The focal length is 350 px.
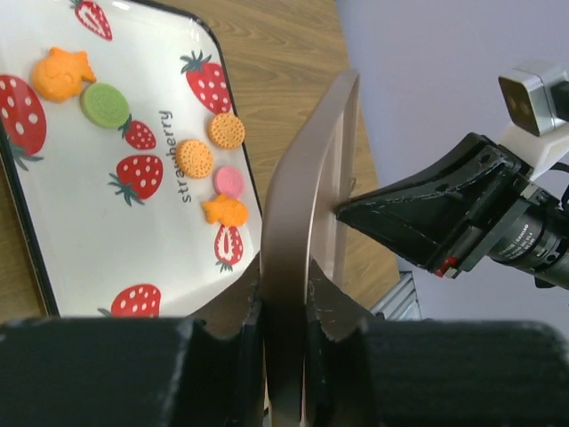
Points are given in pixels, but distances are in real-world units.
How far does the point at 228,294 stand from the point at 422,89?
2.661 feet

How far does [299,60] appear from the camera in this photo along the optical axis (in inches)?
25.35

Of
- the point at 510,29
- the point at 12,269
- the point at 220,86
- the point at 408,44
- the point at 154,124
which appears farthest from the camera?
the point at 408,44

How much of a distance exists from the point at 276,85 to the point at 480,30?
0.45 metres

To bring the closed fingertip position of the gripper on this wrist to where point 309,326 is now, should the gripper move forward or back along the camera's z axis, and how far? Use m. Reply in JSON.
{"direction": "back", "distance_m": 0.077}

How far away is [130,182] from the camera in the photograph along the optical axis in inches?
13.89

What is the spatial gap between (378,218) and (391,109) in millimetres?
631

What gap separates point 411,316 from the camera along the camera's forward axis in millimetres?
846

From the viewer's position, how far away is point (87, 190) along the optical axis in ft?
1.05

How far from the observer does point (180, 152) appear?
0.39 metres

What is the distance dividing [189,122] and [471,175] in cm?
31.8

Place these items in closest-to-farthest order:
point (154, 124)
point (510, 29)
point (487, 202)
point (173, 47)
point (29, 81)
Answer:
point (487, 202) < point (29, 81) < point (154, 124) < point (173, 47) < point (510, 29)

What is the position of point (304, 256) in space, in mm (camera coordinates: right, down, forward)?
(4, 11, 91)

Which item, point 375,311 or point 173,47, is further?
point 375,311

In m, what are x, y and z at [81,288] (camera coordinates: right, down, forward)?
(-0.182, 0.064, 0.303)

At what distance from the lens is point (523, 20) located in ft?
2.13

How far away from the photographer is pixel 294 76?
24.49 inches

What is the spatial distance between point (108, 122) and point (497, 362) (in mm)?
380

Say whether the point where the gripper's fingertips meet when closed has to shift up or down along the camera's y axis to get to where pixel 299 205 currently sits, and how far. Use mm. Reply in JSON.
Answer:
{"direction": "up", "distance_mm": 20}

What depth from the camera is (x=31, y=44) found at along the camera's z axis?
0.30 metres

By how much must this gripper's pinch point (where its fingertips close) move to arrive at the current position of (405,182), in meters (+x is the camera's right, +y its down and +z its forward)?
(0.098, -0.045, 0.132)

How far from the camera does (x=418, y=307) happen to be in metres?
0.89

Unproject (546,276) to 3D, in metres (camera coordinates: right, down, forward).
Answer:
(0.204, 0.047, 0.271)

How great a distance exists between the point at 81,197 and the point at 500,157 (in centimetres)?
34.5

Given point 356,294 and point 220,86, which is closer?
point 220,86

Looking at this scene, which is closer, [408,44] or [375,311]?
[375,311]

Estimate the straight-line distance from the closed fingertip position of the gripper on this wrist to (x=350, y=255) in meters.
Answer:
0.54
